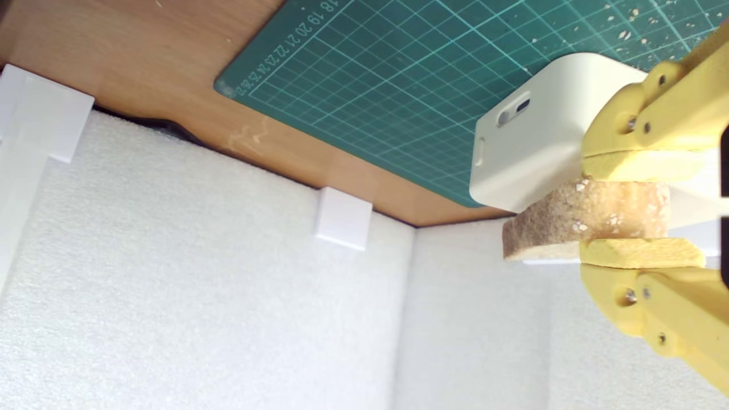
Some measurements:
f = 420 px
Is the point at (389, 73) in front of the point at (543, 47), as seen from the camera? No
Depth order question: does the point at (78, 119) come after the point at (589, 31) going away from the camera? Yes
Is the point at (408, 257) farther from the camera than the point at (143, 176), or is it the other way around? The point at (408, 257)
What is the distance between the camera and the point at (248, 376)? About 47.0 cm
